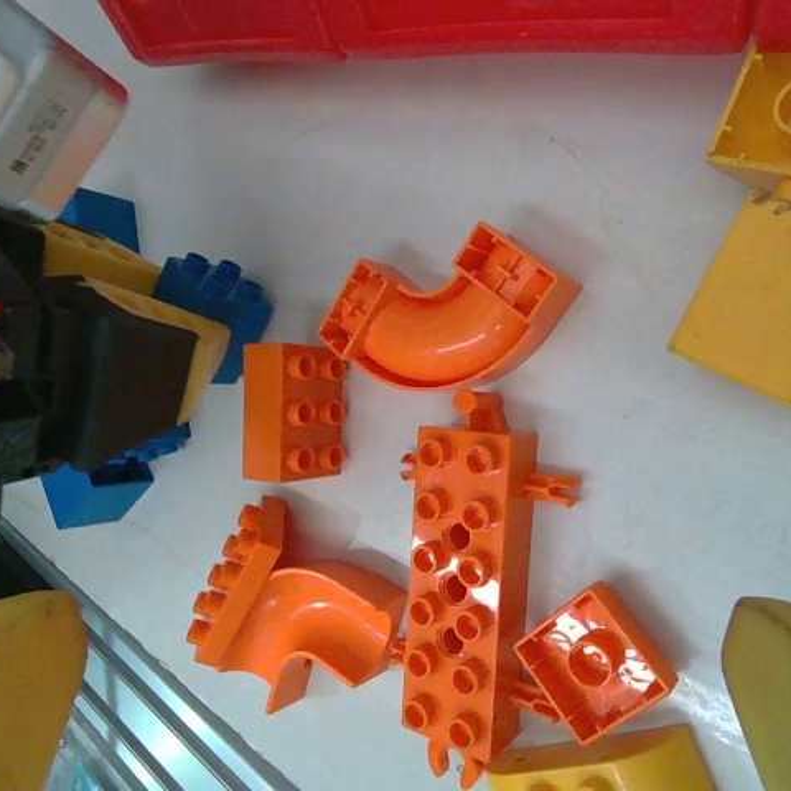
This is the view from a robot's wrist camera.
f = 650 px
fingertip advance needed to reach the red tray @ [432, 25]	141 mm
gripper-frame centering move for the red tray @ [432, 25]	8 mm right, 84 mm up
